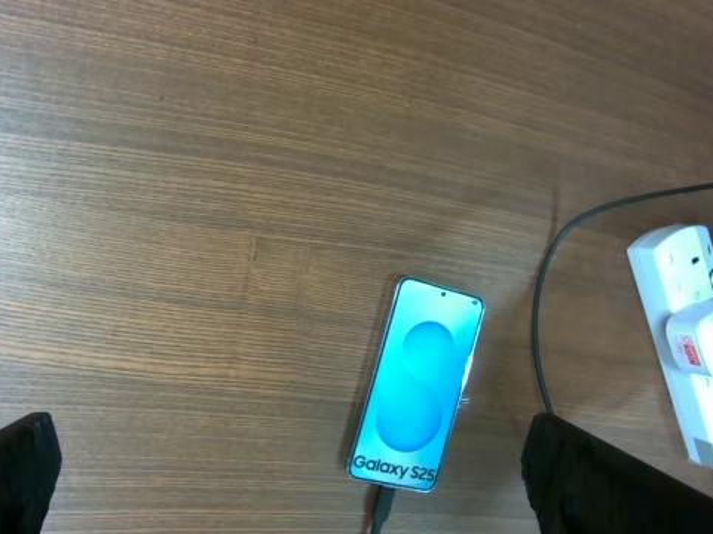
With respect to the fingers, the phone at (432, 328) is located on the right.
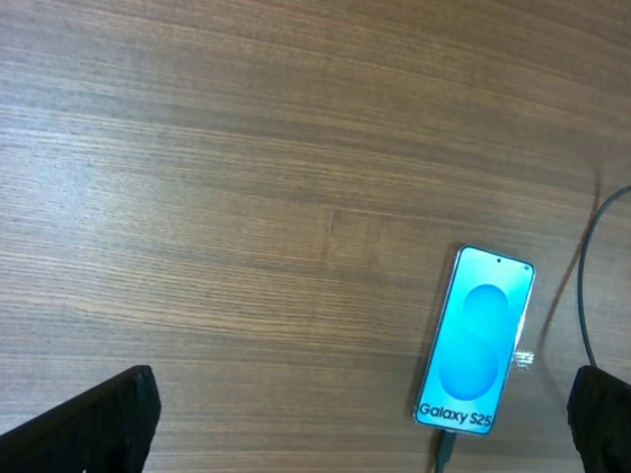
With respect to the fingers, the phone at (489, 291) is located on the right.
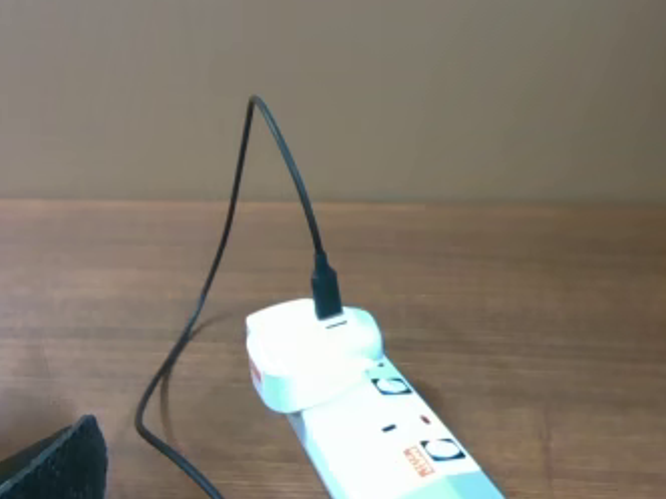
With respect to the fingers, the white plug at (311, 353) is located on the left.
